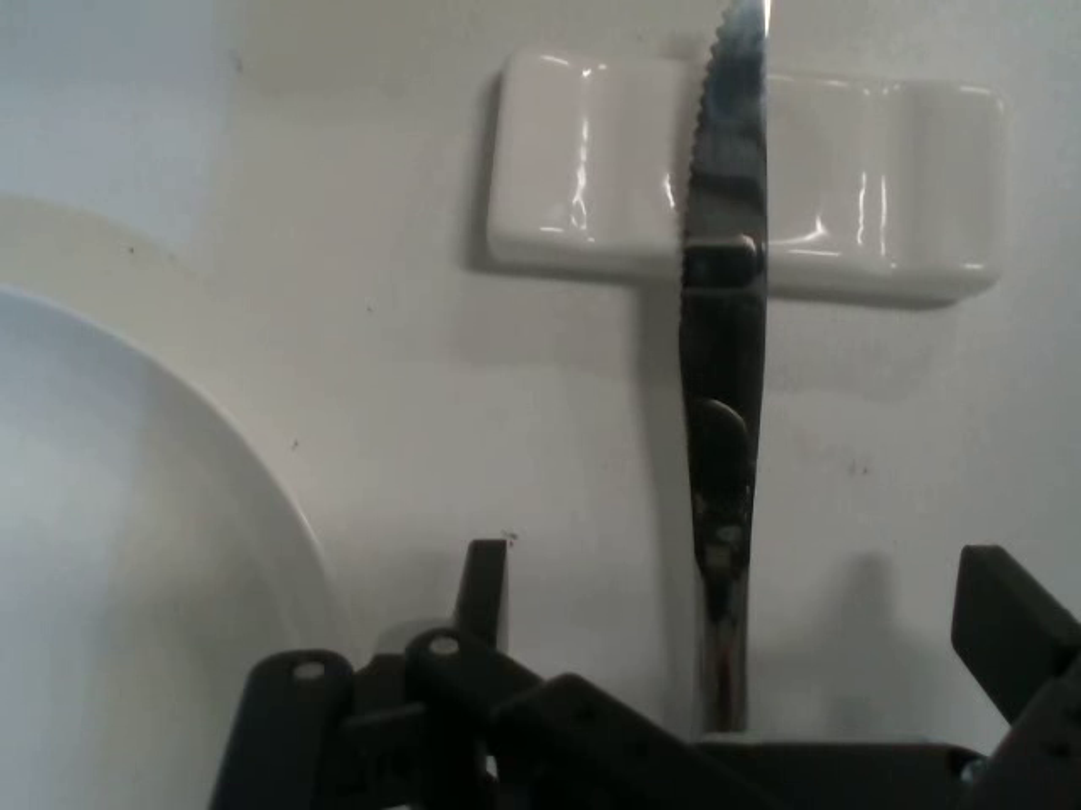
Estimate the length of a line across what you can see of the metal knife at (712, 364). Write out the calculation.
Real span ≈ 1.7 cm
Opposite edges: (682, 363), (763, 366)
Span in pixels = √((763 − 682)² + (366 − 363)²) = 81 px
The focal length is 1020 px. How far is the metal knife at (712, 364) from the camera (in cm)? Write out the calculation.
Distance = focal length × real span / span in pixels = 1020 × 1.7 / 81 = 21.4 cm
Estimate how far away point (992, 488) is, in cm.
22.2
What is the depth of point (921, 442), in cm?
22.2
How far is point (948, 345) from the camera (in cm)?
22.3
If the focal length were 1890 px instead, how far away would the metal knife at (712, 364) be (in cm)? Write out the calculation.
Distance = focal length × real span / span in pixels = 1890 × 1.7 / 81 = 39.7 cm
